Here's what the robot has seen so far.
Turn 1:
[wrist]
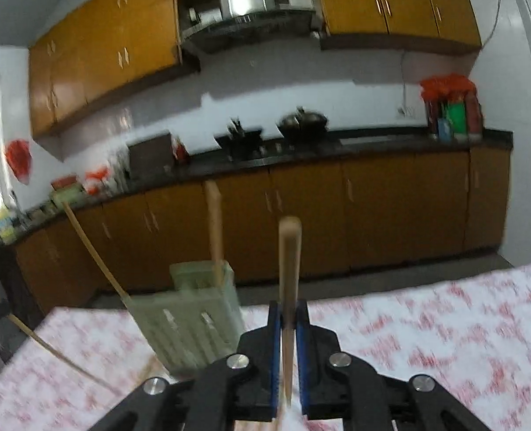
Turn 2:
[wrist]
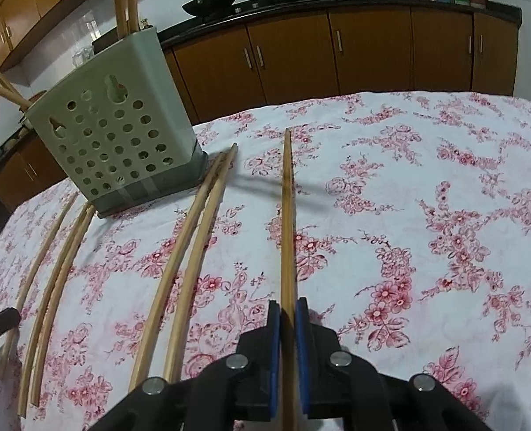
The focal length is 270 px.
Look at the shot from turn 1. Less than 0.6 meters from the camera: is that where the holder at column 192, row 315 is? yes
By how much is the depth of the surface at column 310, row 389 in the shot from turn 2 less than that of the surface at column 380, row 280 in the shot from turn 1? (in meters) 1.36 meters
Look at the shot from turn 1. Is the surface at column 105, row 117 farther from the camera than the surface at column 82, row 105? yes
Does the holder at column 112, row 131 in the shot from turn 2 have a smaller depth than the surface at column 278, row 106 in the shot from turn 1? yes
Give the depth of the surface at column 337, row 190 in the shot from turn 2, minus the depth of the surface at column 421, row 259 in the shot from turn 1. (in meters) -1.27 meters
